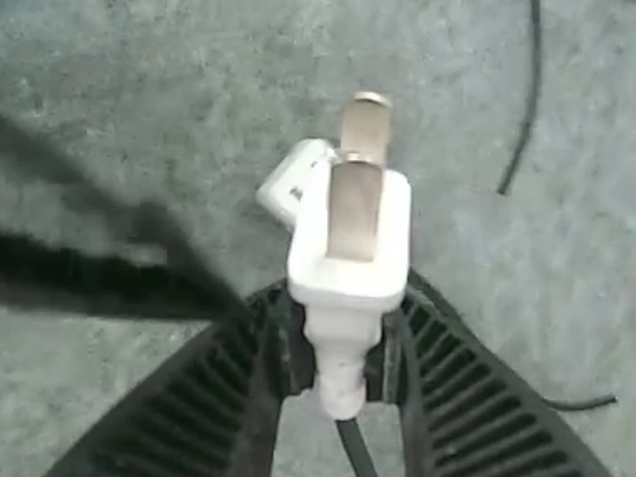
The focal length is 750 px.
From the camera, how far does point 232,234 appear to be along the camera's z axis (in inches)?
10.96

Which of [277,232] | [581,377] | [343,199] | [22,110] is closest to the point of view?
[343,199]

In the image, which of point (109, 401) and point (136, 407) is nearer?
point (136, 407)

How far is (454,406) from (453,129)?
216 millimetres

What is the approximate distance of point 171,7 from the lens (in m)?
0.27

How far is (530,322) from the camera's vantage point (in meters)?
0.32

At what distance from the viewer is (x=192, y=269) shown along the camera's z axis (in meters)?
0.08

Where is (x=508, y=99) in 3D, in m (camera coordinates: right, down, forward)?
(0.080, -0.059, 0.309)

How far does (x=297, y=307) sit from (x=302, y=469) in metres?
0.18

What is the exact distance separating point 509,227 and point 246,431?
0.23 meters

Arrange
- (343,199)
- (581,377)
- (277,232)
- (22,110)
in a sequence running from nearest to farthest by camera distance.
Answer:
(343,199) → (22,110) → (277,232) → (581,377)

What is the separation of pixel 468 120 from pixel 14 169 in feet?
0.84

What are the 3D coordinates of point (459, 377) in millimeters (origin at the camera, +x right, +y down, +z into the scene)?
(20, 19, 105)

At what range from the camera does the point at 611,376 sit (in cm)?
32.9

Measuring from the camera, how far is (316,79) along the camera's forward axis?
0.934 ft

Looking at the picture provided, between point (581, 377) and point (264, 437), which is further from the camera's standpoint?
point (581, 377)

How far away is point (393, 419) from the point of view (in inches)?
11.72

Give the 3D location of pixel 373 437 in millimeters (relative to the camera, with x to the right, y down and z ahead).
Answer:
(22, 77, 297)

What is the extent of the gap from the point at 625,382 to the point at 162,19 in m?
0.25

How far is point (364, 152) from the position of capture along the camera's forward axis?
89 mm

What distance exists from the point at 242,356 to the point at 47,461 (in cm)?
18.1

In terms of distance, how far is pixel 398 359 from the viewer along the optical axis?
116 mm

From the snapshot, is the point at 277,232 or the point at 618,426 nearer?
the point at 277,232
